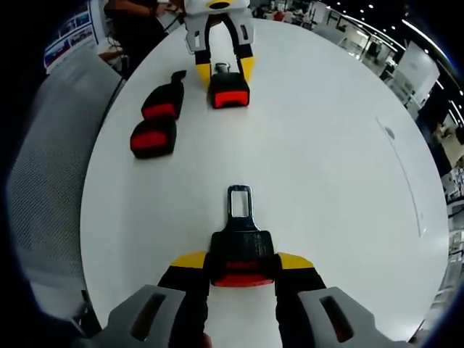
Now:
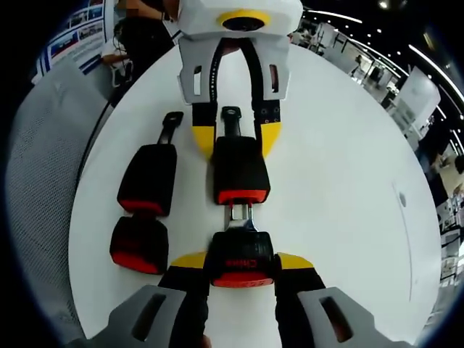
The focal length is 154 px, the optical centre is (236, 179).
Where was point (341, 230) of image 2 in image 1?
[322, 134]
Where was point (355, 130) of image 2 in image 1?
[335, 78]
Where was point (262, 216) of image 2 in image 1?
[249, 117]
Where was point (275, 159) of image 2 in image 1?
[258, 88]
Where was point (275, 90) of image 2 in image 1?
[246, 39]
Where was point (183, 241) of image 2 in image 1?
[188, 136]
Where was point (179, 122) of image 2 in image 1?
[184, 75]
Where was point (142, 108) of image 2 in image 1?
[152, 74]
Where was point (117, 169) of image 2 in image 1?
[137, 109]
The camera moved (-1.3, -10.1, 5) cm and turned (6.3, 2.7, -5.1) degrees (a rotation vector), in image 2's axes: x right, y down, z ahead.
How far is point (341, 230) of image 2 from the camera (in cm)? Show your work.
In image 1: (322, 134)
Lens distortion: too large to triangulate
Estimated depth ≈ 15.9 cm
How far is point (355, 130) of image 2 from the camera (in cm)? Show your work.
In image 1: (335, 78)
Lens distortion: too large to triangulate
Estimated depth ≈ 28.4 cm
